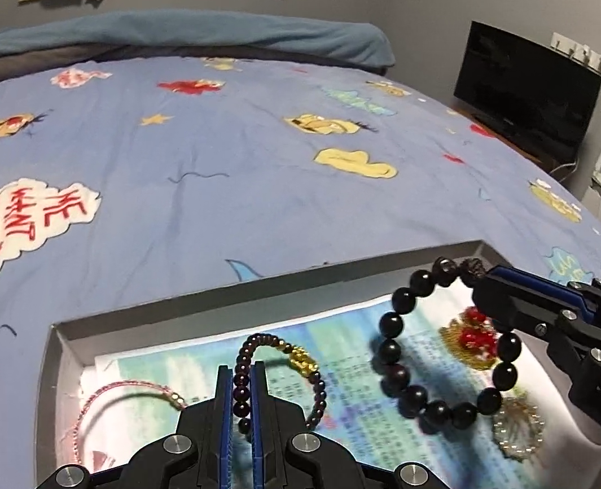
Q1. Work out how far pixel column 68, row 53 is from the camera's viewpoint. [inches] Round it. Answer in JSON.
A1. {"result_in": 27}

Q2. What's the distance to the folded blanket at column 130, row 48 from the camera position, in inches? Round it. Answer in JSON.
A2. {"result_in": 31}

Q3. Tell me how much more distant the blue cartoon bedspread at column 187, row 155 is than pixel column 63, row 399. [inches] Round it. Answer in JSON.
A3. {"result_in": 9}

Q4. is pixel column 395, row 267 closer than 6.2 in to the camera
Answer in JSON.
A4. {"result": false}

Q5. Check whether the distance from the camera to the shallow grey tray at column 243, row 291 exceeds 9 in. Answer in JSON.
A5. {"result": false}

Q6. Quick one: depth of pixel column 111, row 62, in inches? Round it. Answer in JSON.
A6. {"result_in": 30}

